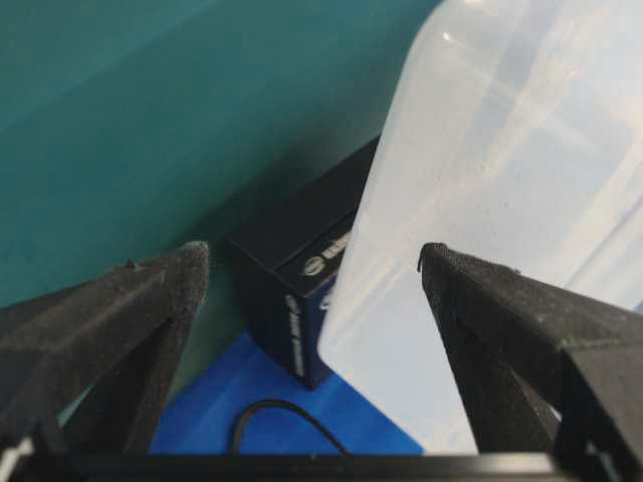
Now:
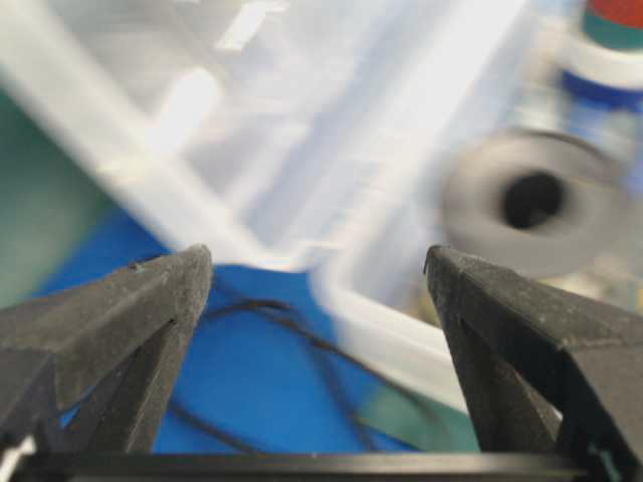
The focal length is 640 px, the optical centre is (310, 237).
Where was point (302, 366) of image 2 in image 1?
out of view
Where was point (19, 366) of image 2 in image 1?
on the gripper
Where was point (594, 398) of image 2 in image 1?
on the gripper
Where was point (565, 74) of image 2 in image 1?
out of view
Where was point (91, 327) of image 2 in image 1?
on the gripper
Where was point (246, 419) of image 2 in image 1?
out of view
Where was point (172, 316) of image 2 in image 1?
on the gripper
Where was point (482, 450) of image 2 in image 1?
on the gripper
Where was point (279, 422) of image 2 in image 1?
out of view
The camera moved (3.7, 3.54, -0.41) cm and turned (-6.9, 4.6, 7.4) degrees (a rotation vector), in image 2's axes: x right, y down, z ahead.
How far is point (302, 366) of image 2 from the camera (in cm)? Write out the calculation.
In image 1: out of view, so can't triangulate
Estimated depth ≈ 31.8 cm
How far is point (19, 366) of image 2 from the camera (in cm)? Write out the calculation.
In image 1: it moves with the camera, so can't triangulate
Estimated depth ≈ 9.0 cm
